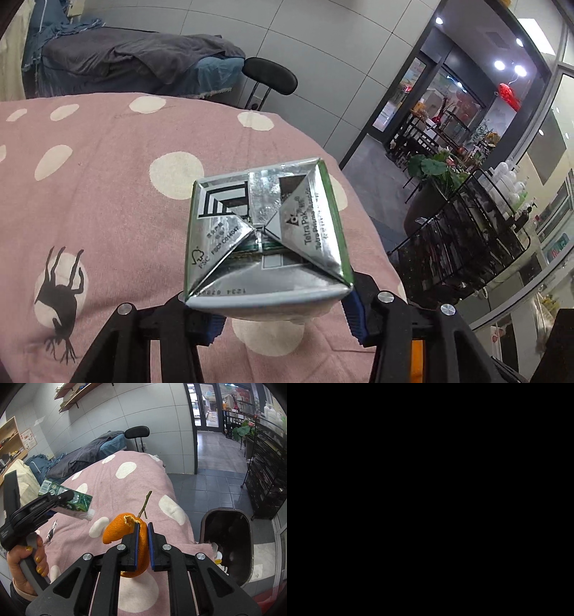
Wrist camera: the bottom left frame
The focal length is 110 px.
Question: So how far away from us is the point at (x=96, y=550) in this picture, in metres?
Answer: It's 0.180 metres away.

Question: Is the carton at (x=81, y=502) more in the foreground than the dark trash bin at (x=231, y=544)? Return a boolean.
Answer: True

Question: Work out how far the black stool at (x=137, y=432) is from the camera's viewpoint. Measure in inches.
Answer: About 40.4 inches.

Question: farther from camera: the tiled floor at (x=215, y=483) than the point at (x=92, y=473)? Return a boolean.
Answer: True

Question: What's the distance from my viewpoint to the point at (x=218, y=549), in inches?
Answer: Its depth is about 19.2 inches.

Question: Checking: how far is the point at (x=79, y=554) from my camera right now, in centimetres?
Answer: About 18.1 centimetres from the camera.

